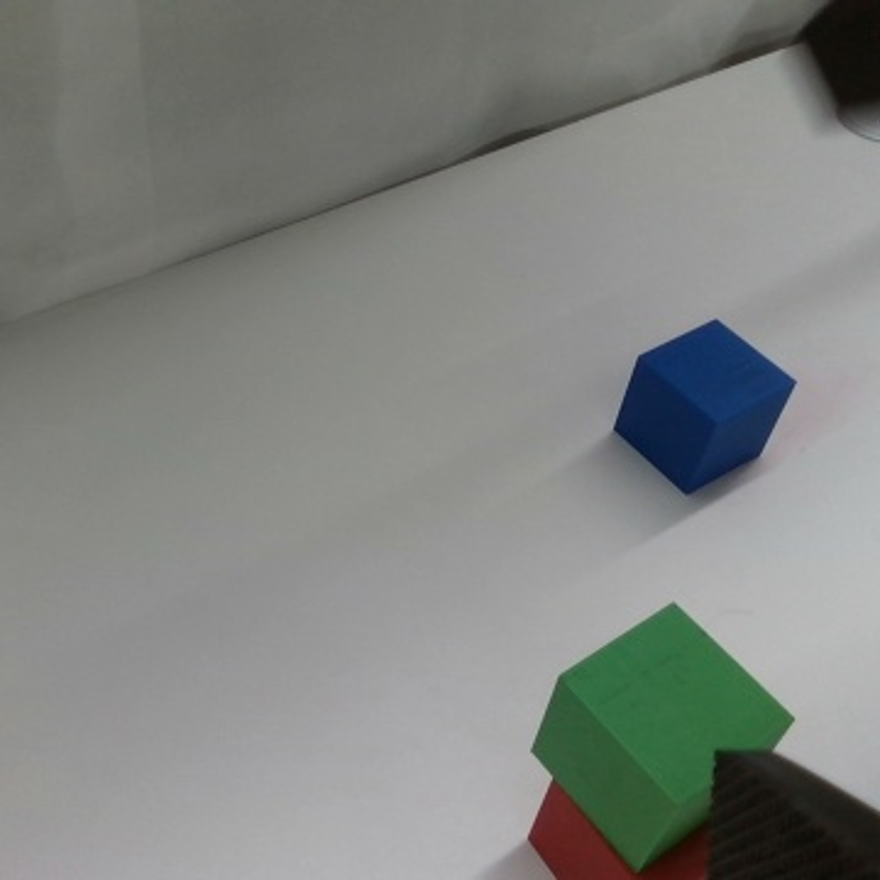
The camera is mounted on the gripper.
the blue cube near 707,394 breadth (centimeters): 6.7
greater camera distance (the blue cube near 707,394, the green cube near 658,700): blue cube
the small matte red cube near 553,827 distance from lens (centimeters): 33.4
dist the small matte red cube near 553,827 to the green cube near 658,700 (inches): 2.7
